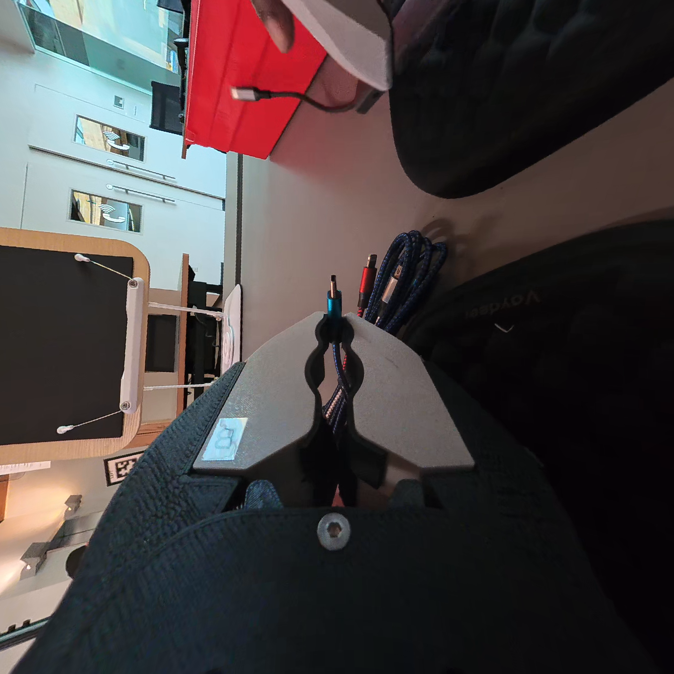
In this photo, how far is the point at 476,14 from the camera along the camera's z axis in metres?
0.11

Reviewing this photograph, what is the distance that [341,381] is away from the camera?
0.14m

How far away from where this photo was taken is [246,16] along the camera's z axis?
21.5 cm

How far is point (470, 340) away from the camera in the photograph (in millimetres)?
102

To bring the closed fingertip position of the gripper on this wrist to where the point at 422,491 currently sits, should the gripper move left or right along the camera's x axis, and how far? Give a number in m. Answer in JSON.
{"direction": "right", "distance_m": 0.018}

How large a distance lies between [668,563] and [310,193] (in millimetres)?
300

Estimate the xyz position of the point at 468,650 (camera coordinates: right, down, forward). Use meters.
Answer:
(0.017, 0.042, 0.038)

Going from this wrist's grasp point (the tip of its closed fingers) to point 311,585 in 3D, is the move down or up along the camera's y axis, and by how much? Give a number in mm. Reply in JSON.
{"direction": "down", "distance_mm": 48}

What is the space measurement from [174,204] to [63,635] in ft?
18.10

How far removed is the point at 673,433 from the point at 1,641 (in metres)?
1.80

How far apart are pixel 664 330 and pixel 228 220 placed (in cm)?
73.4

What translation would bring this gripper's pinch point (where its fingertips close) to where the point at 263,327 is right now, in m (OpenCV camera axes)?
(-0.099, -0.003, 0.241)

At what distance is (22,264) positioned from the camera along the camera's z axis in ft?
1.38

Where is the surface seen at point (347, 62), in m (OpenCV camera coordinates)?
(0.004, -0.109, 0.112)

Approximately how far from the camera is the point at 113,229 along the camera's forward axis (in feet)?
13.19

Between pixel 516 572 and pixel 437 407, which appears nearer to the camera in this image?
pixel 516 572

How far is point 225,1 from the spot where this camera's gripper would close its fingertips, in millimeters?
254

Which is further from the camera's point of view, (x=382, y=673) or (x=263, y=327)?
(x=263, y=327)

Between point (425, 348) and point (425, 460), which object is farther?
point (425, 348)

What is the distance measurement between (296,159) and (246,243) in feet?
0.71

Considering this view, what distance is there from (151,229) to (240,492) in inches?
208.78

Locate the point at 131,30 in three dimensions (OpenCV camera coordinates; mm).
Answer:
(-2813, -4204, 3877)

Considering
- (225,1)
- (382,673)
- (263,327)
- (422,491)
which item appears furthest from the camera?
(263,327)

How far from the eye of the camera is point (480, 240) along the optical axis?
121mm

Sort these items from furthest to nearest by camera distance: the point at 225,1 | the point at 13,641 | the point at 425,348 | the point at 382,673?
the point at 13,641 → the point at 225,1 → the point at 425,348 → the point at 382,673

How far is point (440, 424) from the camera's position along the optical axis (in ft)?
0.24

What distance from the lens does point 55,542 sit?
4.11 m
